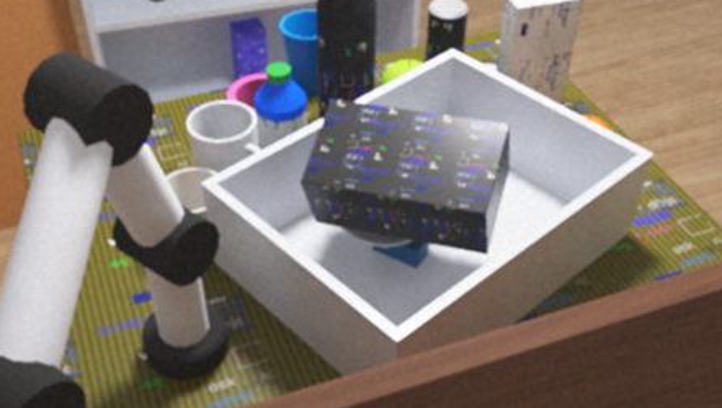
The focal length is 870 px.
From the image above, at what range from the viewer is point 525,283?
0.922 m

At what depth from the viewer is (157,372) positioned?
2.931ft

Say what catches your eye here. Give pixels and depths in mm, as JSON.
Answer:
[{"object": "bottle", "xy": [278, 106], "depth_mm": 1083}, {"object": "box", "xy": [409, 175], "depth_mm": 892}, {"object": "cup", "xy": [303, 49], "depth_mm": 1217}]

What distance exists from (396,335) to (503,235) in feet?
1.036

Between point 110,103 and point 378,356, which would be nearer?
point 110,103

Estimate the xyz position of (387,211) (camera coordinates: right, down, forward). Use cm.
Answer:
(2.8, 0.8, 90.9)

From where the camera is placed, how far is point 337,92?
3.776ft

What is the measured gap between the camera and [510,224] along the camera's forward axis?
1.074 metres

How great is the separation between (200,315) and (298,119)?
330mm

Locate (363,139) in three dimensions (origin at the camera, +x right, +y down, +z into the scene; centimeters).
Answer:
(0.2, -6.8, 92.3)

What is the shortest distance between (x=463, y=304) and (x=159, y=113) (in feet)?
1.984

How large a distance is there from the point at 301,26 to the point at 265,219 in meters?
0.360

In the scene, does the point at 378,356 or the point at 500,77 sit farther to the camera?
the point at 500,77

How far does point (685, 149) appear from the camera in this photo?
2.685 meters

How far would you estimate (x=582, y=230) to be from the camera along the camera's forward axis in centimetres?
95.9

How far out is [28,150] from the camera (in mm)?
1179

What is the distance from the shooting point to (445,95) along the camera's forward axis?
1175mm
